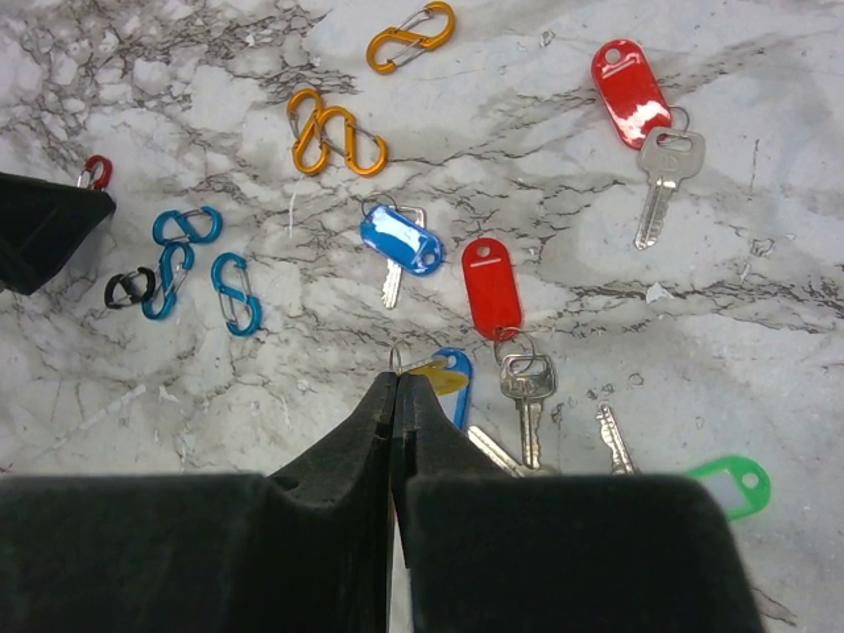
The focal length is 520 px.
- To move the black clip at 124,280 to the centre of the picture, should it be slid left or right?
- Right
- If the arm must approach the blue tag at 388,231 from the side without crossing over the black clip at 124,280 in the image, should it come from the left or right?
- Right
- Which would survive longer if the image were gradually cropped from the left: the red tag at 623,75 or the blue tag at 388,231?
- The red tag
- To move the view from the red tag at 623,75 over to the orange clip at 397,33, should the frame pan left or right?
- Left
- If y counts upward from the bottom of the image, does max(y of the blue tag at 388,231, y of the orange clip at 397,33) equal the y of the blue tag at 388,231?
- No
